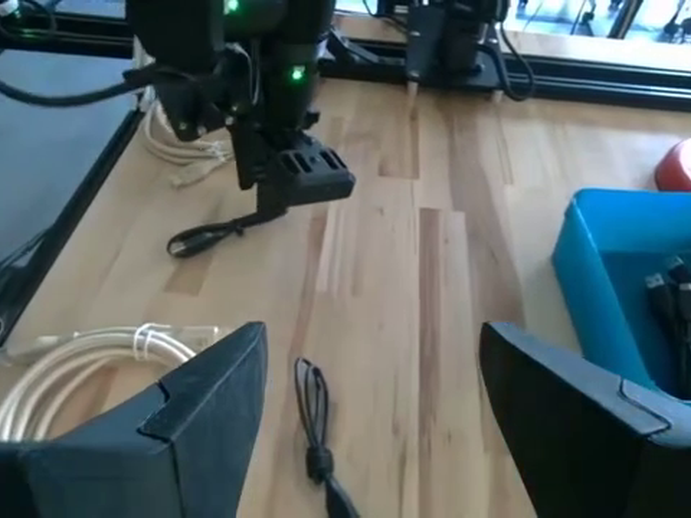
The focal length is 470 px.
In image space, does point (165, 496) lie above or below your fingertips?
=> Point (165, 496) appears below the fingertips in the picture.
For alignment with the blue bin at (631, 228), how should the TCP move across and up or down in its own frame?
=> Aligning the claw with the blue bin at (631, 228) in gripper coordinates takes 25.3 cm to the right and 6.4 cm down.
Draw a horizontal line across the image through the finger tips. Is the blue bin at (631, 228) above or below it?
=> The blue bin at (631, 228) appears above the finger tips in the image.
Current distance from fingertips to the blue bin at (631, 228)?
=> The distance separating the blue bin at (631, 228) from the fingertips is 40.3 cm.
